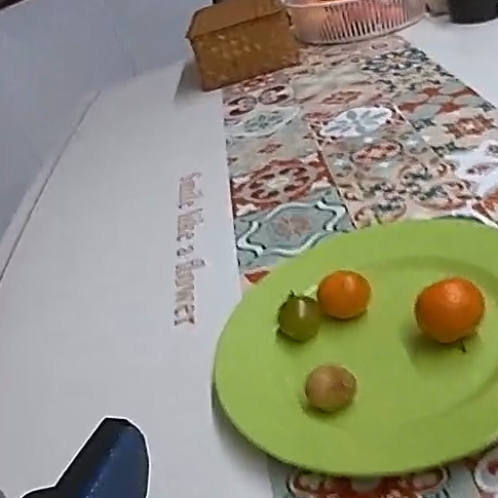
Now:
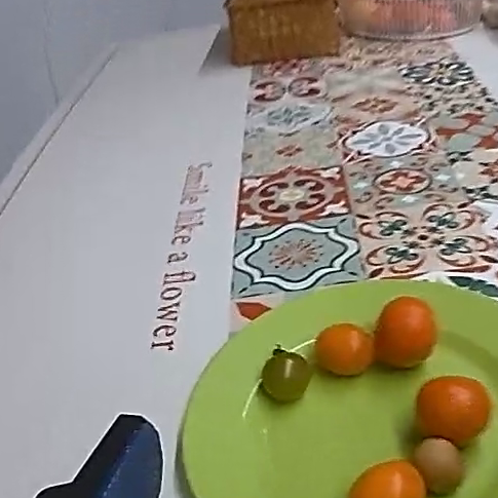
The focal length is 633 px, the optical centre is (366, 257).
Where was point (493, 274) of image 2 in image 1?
[469, 208]
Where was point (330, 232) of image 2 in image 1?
[318, 204]
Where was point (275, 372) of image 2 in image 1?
[291, 314]
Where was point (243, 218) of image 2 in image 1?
[238, 208]
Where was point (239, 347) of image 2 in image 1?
[252, 306]
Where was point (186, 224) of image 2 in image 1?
[187, 223]
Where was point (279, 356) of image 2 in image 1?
[292, 299]
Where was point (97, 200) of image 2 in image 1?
[101, 222]
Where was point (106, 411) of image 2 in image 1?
[142, 383]
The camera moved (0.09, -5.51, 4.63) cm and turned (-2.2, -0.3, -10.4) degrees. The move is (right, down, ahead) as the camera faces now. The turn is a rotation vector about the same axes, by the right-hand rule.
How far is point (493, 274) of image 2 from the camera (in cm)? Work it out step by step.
Match in image 1: (469, 208)
Lens distortion: small
Corrected for the turn = (469, 208) rotated by (2.2, 0.3, 10.4) degrees = (482, 203)
Shift in y = 203 - 274 = -71 px
Pixels from centre = 203 - 257 = -54 px
Depth = (focal length · move down - pixels from centre · move ahead) / shift = (633 · (-5.51) - (-54) · 4.63) / (-71) = (-3487.83 - (-250.02)) / (-71) = -3237.81 / (-71) = 45.6 cm
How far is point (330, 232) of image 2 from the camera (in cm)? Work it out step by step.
Match in image 1: (318, 204)
Lens distortion: small
Corrected for the turn = (318, 204) rotated by (2.2, 0.3, 10.4) degrees = (334, 172)
Shift in y = 172 - 232 = -60 px
Pixels from centre = 172 - 257 = -85 px
Depth = (focal length · move down - pixels from centre · move ahead) / shift = (633 · (-5.51) - (-85) · 4.63) / (-60) = (-3487.83 - (-393.55)) / (-60) = -3094.28 / (-60) = 51.6 cm
